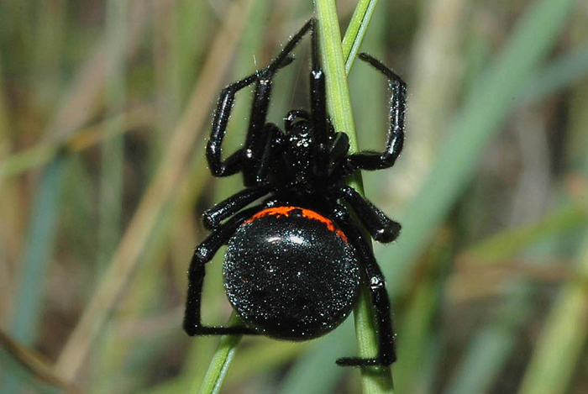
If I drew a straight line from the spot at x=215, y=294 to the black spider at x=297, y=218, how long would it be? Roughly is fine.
~3 cm
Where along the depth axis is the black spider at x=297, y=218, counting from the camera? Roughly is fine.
Looks like 6 cm.
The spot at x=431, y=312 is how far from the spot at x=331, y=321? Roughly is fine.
Best guess: 2 cm.
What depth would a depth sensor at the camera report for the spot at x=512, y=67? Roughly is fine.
7 cm.
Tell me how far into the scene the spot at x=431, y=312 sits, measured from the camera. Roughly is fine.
That's 8 cm.
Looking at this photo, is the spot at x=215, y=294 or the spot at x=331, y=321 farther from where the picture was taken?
The spot at x=215, y=294 is further away.
